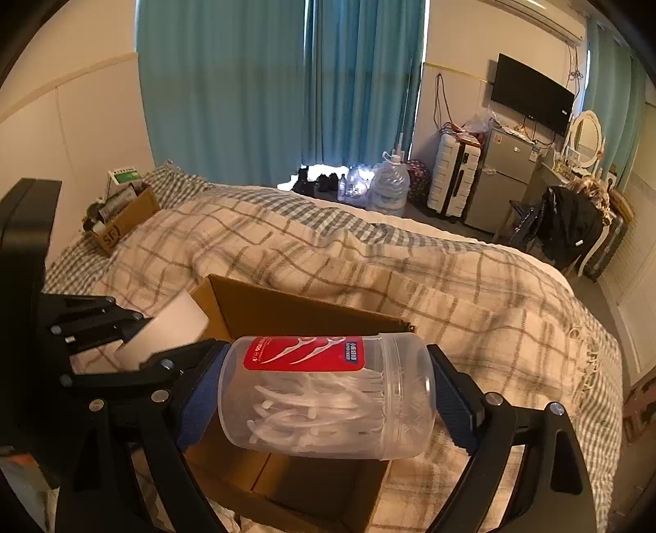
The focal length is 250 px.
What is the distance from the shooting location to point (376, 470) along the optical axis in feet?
0.460

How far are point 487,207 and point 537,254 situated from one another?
733 millimetres

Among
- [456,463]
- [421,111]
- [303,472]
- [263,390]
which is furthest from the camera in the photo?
[421,111]

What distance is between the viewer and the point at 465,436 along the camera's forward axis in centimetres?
6.2

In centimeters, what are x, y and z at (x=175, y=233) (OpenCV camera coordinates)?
(-24.0, -6.5, 34.1)

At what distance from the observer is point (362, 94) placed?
1725 mm

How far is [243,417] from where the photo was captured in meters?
0.085

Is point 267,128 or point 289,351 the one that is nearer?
point 289,351

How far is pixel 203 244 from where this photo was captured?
319 mm

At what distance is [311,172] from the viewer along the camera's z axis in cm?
212.7

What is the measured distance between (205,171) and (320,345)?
130.7cm

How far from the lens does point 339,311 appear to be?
22.2cm

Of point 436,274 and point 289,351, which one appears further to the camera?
point 436,274

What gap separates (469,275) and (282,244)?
0.252 metres

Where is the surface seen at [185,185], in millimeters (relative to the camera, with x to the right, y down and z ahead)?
(-417, -260, 615)

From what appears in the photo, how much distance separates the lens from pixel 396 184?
1501mm

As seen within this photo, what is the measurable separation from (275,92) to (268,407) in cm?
189.0

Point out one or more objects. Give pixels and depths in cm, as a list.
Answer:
- red label (307, 353): 9.8 cm
